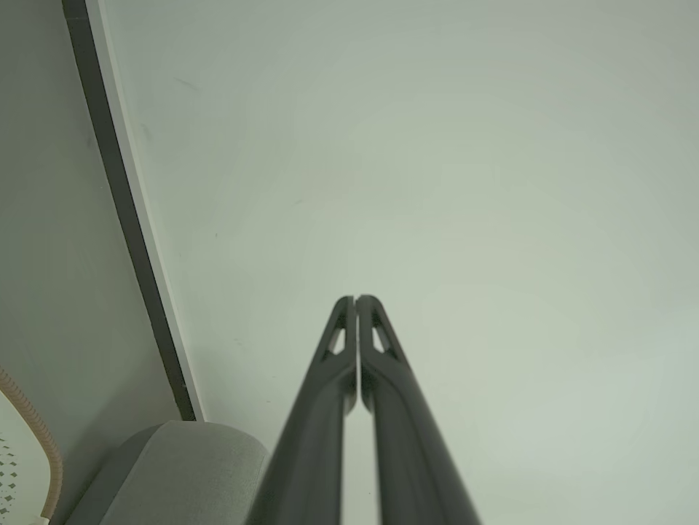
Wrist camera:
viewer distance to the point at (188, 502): 55.1 cm
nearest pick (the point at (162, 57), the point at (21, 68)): The point at (21, 68)
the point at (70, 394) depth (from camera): 59.9 cm
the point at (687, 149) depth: 63.8 cm
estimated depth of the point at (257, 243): 75.1 cm
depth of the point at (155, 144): 66.8 cm
